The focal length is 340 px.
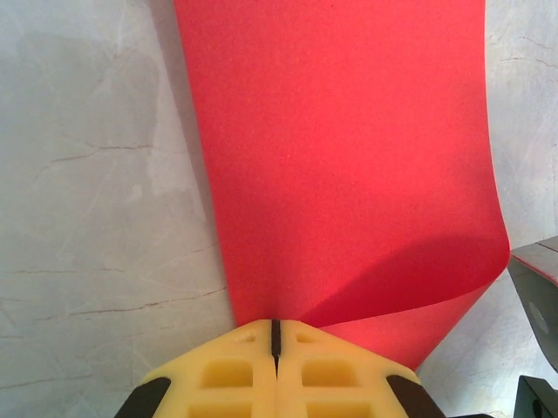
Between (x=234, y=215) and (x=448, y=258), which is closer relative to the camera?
(x=234, y=215)

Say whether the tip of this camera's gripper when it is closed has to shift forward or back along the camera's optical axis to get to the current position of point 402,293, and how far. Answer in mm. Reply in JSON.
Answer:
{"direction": "forward", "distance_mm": 24}

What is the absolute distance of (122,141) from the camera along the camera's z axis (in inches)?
2.58

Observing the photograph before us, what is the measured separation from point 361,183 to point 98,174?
0.066 metres

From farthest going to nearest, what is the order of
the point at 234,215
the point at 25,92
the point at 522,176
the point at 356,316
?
the point at 522,176, the point at 356,316, the point at 234,215, the point at 25,92

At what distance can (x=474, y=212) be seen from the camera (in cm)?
12.7

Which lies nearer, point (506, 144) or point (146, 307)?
point (146, 307)

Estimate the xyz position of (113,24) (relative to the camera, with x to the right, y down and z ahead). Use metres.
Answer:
(-0.028, -0.033, 0.060)

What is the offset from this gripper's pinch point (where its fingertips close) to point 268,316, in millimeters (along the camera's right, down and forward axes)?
(-2, -6, -1)

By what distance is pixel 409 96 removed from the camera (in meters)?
0.096

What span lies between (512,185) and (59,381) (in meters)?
0.161

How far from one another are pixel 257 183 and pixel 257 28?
0.033 m

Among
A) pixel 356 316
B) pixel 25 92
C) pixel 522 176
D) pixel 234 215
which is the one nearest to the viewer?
pixel 25 92

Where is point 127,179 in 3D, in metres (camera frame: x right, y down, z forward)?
(-0.029, -0.006, 0.068)

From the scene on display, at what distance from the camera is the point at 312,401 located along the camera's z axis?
0.056 metres

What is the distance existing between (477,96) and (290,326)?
0.310ft

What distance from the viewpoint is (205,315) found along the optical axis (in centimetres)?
8.4

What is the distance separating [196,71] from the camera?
0.068 metres

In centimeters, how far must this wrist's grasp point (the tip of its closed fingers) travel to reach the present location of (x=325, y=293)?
1.9

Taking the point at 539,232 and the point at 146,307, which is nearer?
the point at 146,307

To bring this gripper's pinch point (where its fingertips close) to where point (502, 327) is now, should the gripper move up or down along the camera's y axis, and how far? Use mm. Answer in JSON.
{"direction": "down", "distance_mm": 22}

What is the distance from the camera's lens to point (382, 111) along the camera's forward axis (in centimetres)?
9.3

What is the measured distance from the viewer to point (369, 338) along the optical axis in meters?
0.112

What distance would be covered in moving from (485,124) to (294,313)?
9.2 centimetres

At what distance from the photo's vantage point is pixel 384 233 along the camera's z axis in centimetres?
10.6

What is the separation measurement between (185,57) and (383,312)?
0.095 m

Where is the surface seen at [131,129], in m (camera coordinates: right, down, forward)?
(-0.028, -0.016, 0.066)
